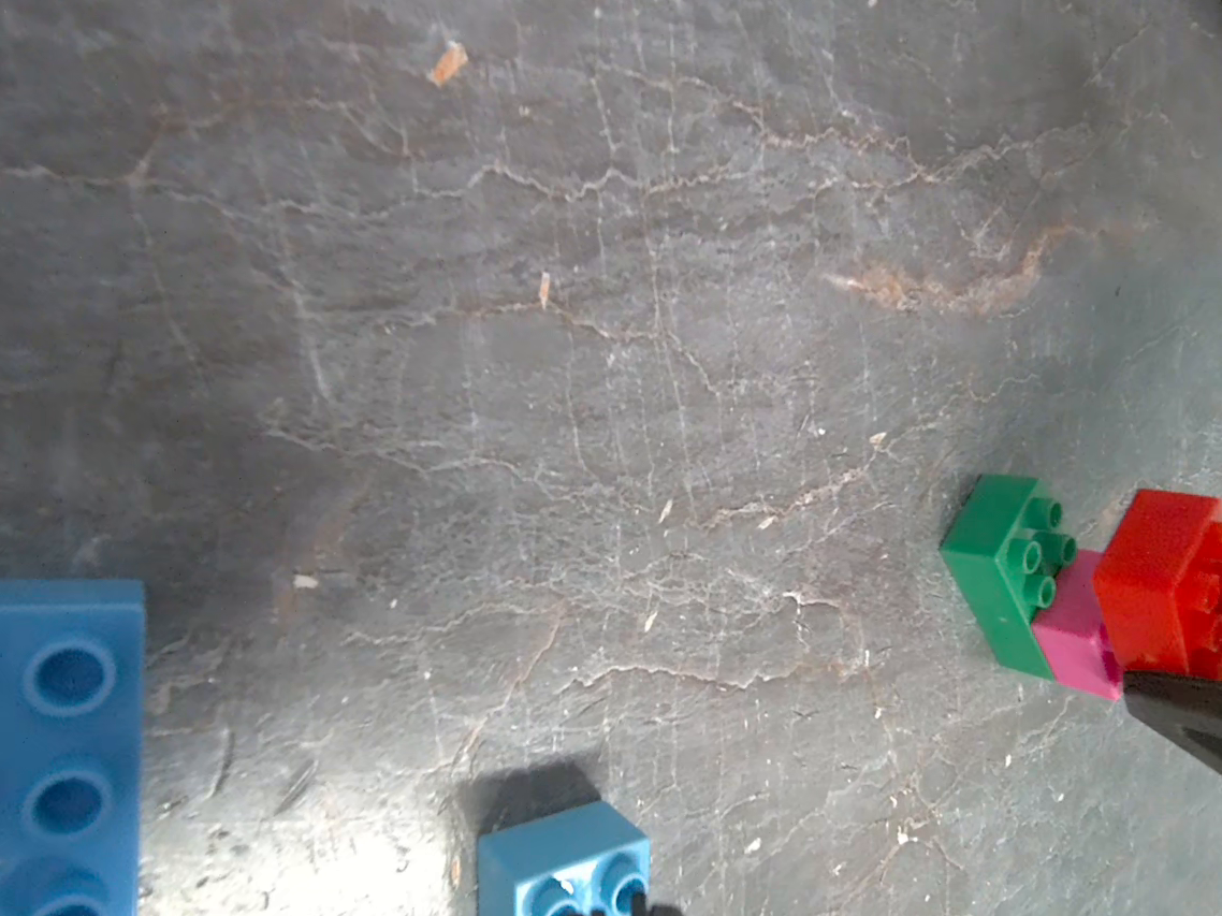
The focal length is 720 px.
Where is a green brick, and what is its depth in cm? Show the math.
Position in the image: (1010, 551)
Edges: (990, 645), (1022, 476)
Apparent span = √((1022 - 990)² + (645 - 476)²) = 172 px
True span ≈ 5.6 cm
Distance = focal length × true span / apparent span = 720 × 5.6 / 172 = 23.4 cm
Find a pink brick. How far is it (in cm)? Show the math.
Position in the image: (1067, 627)
Edges: (1062, 571), (1084, 692)
Apparent span = √((1084 - 1062)² + (692 - 571)²) = 123 px
True span ≈ 3.8 cm
Distance = focal length × true span / apparent span = 720 × 3.8 / 123 = 22.2 cm
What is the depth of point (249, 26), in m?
0.111
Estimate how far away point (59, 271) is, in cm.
10.3
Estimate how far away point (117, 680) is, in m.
0.096
